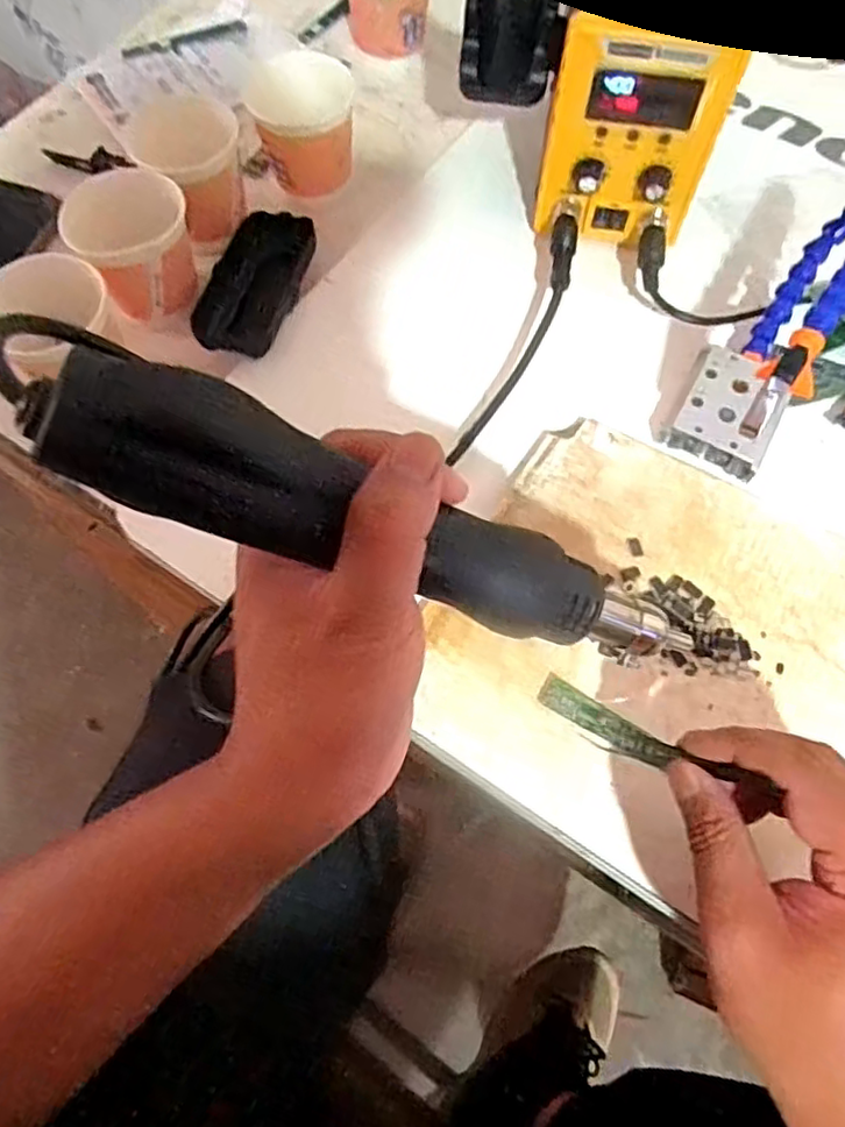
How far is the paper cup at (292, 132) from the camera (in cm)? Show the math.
Edges: (301, 48), (300, 198)
Physical size ≈ 10.3 cm
Apparent size = sqrt((301 - 300)^2 + (198 - 48)^2) = 150 px
Focal length ≈ 730 px
Depth = focal length * physical size / apparent size = 730 * 10.3 / 150 = 50.1 cm
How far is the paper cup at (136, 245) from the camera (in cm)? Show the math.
Edges: (139, 167), (139, 323)
Physical size ≈ 9.7 cm
Apparent size = 323 - 167 = 156 px
Depth = focal length * physical size / apparent size = 730 * 9.7 / 156 = 45.4 cm
